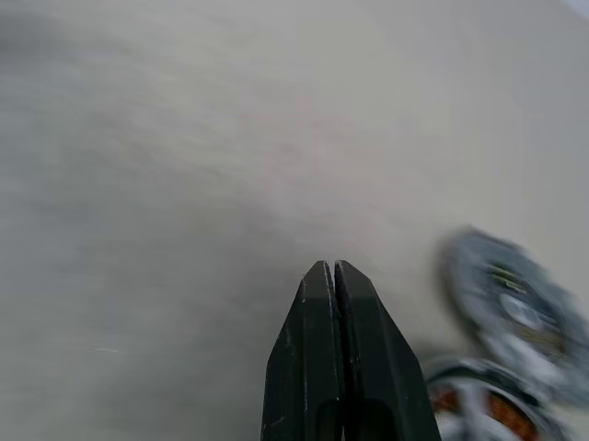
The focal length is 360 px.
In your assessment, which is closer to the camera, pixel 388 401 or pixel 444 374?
pixel 388 401

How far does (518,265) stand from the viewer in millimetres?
179

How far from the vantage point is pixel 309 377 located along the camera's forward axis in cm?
6.2

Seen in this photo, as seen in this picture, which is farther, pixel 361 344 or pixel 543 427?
pixel 543 427

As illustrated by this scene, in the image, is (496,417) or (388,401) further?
(496,417)

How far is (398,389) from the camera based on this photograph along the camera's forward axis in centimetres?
6.1

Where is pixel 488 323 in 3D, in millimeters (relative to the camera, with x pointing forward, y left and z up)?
(155, -83, -44)

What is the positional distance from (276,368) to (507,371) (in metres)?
0.111

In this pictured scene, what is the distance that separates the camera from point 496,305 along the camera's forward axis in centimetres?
16.0

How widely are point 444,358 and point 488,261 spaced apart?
0.067 meters

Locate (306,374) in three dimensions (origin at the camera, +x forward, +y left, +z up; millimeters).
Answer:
(62, -2, -26)

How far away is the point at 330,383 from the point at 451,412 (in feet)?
0.284

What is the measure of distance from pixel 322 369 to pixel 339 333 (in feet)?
0.038

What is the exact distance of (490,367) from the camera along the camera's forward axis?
12.8 cm

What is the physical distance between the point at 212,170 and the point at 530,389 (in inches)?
6.24

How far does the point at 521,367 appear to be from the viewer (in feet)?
0.486

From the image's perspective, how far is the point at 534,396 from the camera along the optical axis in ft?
0.455

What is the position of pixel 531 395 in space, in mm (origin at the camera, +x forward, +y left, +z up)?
(137, -90, -66)

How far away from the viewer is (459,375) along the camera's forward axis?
0.404ft

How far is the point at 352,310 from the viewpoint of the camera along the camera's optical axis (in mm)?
74

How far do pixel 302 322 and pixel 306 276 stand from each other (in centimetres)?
1.9
